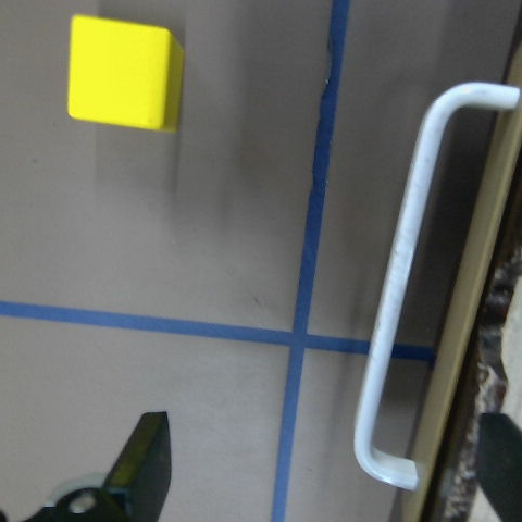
The horizontal direction the white handle must move in the image to reach the yellow block at [124, 82] is left.
The vertical direction in the image that takes the gripper toward the white handle is down.
Sliding the white handle over to the yellow block at [124, 82] would move it in the image in this vertical direction: up.
